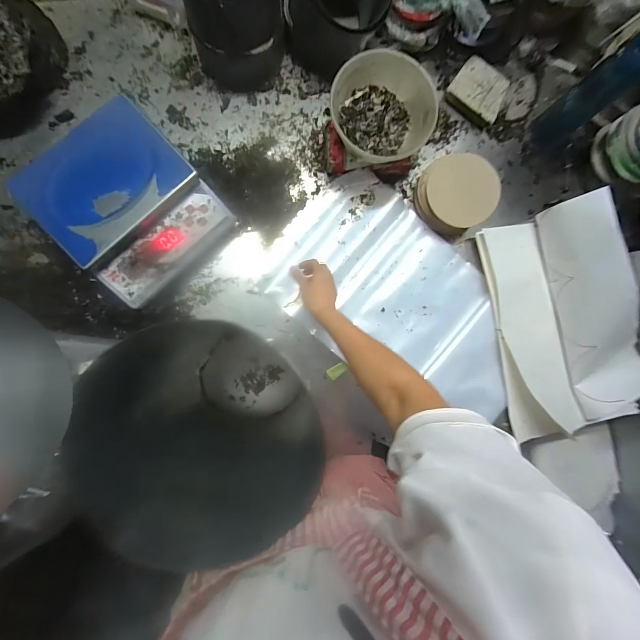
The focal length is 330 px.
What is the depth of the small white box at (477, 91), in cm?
77.9
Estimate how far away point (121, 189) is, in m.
0.594
